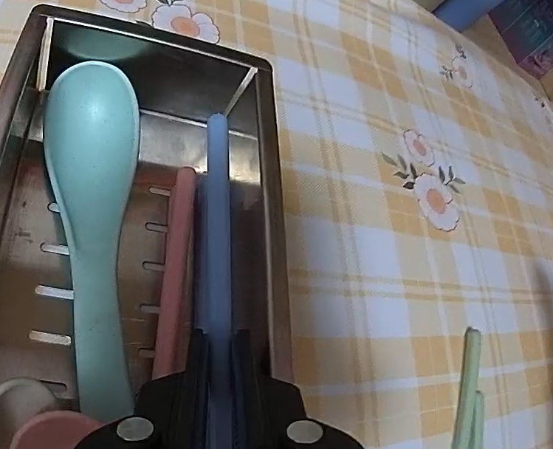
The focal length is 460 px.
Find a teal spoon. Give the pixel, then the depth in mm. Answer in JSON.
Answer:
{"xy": [91, 192], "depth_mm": 145}

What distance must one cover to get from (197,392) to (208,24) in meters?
0.206

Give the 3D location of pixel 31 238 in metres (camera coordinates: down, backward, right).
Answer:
(0.005, -0.141, -0.084)

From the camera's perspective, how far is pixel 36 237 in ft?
0.467

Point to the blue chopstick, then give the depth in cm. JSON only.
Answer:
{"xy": [217, 252], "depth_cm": 13.4}

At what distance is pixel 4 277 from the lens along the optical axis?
13.1 centimetres

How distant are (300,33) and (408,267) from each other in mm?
158

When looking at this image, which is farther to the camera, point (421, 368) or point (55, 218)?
point (421, 368)

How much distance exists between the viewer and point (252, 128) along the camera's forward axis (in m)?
0.163

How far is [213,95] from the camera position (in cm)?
18.2

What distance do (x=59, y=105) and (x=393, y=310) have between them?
169mm

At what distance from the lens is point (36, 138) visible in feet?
0.512

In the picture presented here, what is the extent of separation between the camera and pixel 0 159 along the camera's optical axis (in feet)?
0.361

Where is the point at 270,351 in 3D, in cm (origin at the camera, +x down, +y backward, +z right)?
(3.6, -12.6, -0.1)

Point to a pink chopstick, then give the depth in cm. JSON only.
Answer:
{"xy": [175, 264], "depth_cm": 15.3}

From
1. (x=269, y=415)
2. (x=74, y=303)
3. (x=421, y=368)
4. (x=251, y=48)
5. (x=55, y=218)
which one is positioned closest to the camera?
(x=269, y=415)

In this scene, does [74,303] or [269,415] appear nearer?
[269,415]

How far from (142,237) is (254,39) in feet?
0.475

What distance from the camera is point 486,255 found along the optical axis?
10.55 inches

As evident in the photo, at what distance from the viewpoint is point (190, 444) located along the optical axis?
0.254 ft

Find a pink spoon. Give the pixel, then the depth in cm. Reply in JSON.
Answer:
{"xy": [54, 434], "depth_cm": 10.1}
